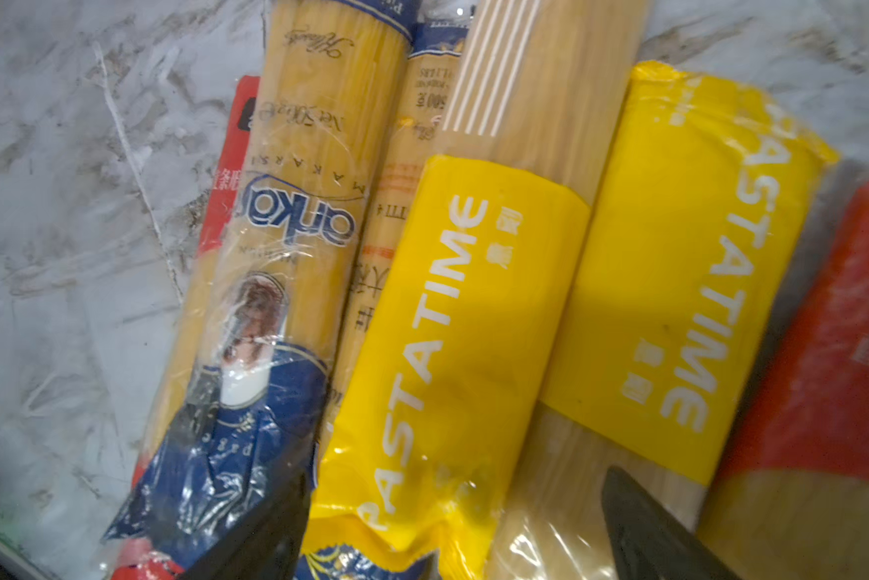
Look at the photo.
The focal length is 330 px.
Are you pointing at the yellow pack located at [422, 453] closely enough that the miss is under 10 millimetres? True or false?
false
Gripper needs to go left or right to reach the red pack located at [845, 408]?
right
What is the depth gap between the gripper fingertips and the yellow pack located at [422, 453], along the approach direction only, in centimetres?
2.4 centimetres
